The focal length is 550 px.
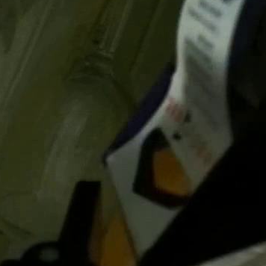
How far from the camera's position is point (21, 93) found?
216 mm

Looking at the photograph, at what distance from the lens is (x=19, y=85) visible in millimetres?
213

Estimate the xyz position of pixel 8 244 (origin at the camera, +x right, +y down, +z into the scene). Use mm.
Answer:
(-100, 90, 444)

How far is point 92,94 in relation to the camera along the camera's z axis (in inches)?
11.71

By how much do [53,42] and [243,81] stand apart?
115 millimetres

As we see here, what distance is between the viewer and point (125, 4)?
344 mm

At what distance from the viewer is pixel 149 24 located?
35.0 centimetres

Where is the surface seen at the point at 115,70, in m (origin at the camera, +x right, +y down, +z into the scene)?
(-0.010, -0.035, 0.312)

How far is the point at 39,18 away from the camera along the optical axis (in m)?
0.204

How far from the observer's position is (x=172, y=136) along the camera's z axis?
13.6cm

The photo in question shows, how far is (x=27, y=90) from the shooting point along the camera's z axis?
0.719ft

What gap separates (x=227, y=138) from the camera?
4.42 inches

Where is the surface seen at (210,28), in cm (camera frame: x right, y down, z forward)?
(1.7, -2.3, 11.9)
